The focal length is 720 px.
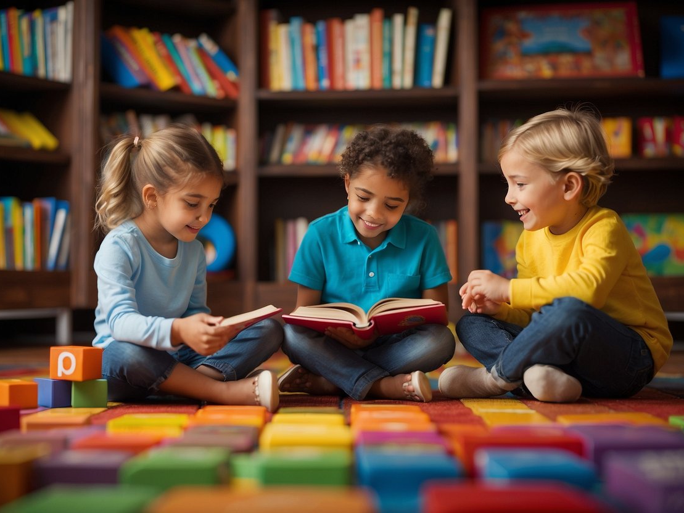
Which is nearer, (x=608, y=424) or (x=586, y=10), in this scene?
(x=608, y=424)

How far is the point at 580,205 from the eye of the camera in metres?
1.38

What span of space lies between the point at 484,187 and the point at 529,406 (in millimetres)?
1726

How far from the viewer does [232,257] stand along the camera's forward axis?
2652 mm

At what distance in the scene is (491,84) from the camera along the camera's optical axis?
256 centimetres

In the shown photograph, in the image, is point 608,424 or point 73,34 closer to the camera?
point 608,424

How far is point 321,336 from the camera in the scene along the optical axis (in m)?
1.41

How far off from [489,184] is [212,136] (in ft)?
3.59

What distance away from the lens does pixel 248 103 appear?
8.68 feet

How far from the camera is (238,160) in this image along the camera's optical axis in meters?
2.68

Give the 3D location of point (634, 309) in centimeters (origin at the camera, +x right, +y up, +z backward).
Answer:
(54, -10, -134)

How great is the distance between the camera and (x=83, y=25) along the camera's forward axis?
244 centimetres

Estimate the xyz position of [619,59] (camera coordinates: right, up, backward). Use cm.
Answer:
(100, 71, -259)

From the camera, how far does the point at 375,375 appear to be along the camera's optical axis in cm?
137

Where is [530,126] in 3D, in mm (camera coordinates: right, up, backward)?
(374, 258, -1426)

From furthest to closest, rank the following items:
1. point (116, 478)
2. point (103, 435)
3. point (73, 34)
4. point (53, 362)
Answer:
point (73, 34), point (53, 362), point (103, 435), point (116, 478)

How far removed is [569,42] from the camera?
2606 millimetres

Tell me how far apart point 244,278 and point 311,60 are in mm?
844

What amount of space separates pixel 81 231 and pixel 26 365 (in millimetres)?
611

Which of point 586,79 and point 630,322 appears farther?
point 586,79

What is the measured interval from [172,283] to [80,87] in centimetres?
134

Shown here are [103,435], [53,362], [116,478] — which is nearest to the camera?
[116,478]

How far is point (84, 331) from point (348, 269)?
5.73 ft
